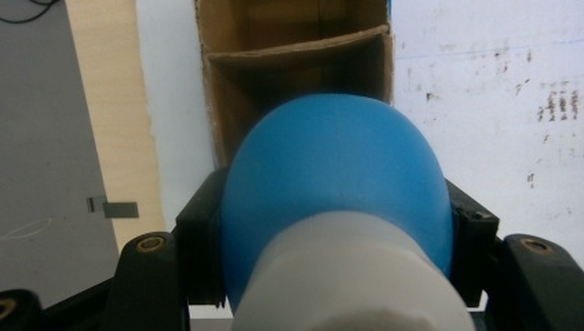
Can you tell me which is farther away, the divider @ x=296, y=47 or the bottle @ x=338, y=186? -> divider
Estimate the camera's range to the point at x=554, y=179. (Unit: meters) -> 0.318
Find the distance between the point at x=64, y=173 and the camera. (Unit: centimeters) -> 104.4
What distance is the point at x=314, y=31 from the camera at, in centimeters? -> 29.8
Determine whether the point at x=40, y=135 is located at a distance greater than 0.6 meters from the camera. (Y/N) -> Y
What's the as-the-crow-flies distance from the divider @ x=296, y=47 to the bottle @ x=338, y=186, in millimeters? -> 106
